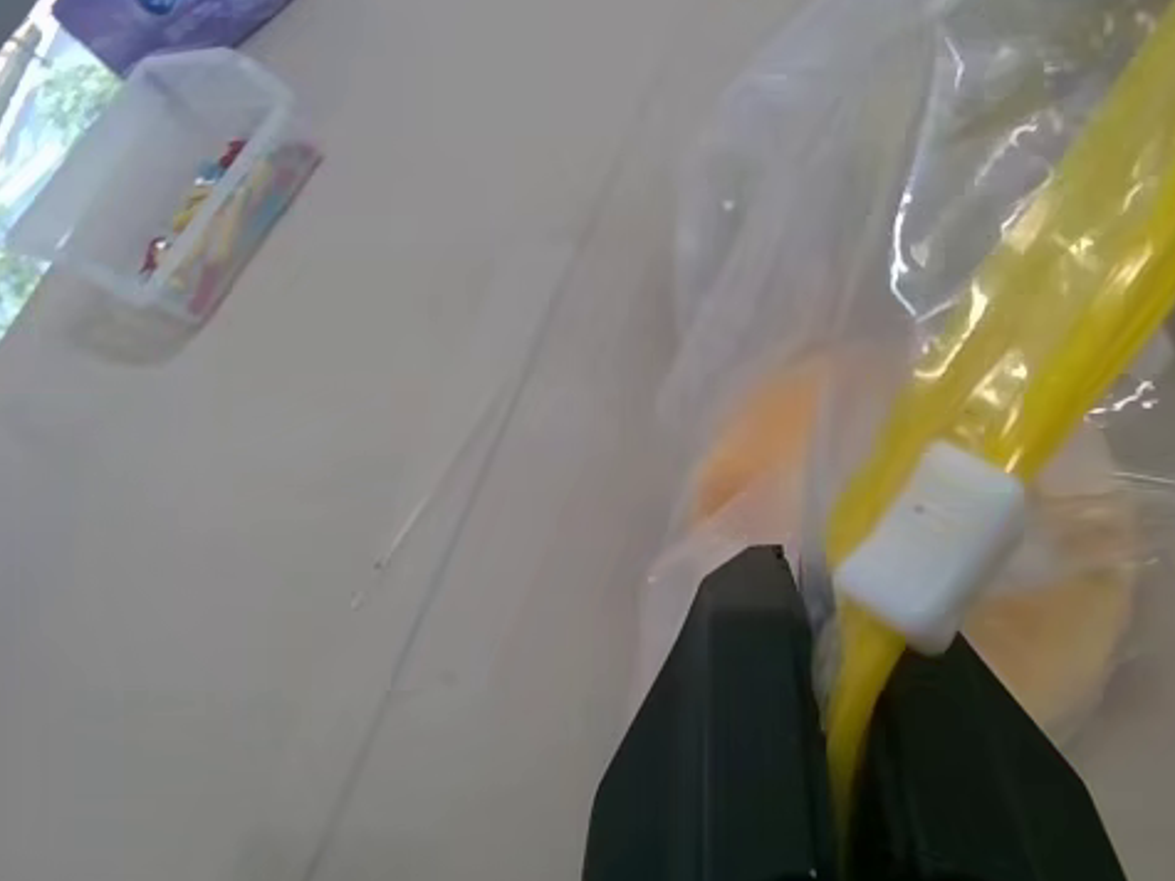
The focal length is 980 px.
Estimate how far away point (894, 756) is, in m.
0.06
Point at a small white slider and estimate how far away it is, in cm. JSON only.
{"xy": [926, 550], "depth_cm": 6.6}
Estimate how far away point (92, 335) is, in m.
0.42
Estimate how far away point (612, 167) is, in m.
0.27
